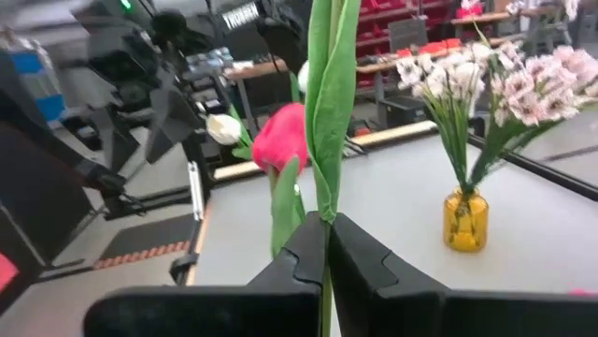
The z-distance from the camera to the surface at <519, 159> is 66.9 cm.
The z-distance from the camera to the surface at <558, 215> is 50.3 cm.
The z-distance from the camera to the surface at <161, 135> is 30.6 cm.
